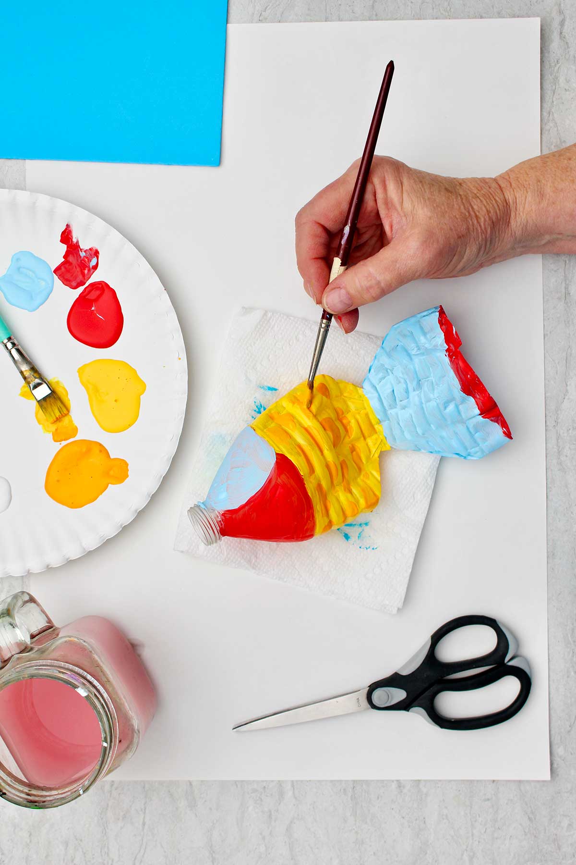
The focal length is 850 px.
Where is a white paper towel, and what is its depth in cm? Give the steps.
Location: (346, 548)
Edge pixels: (237, 316), (382, 610)
Size in pixels = sqrt((382 - 237)^2 + (610 - 316)^2) = 328 px
Real size: about 22.0 cm
Depth = focal length * real size / size in pixels = 850 * 22.0 / 328 = 57.0 cm
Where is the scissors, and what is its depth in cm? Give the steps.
Location: (425, 685)
Edge pixels: (236, 729), (526, 661)
Size in pixels = sqrt((526 - 236)^2 + (729 - 661)^2) = 298 px
Real size: about 19.9 cm
Depth = focal length * real size / size in pixels = 850 * 19.9 / 298 = 56.8 cm
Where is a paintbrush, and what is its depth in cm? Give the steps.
Location: (351, 221)
Edge pixels: (306, 403), (392, 63)
Size in pixels = sqrt((392 - 306)^2 + (403 - 63)^2) = 351 px
Real size: about 20.3 cm
Depth = focal length * real size / size in pixels = 850 * 20.3 / 351 = 49.2 cm
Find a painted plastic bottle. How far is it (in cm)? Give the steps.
Location: (349, 438)
Edge pixels: (196, 529), (471, 368)
Size in pixels = sqrt((471 - 196)^2 + (529 - 368)^2) = 319 px
Real size: about 20.3 cm
Depth = focal length * real size / size in pixels = 850 * 20.3 / 319 = 54.1 cm
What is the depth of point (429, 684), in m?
0.568
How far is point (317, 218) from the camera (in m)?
0.551
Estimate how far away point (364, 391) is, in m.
0.563
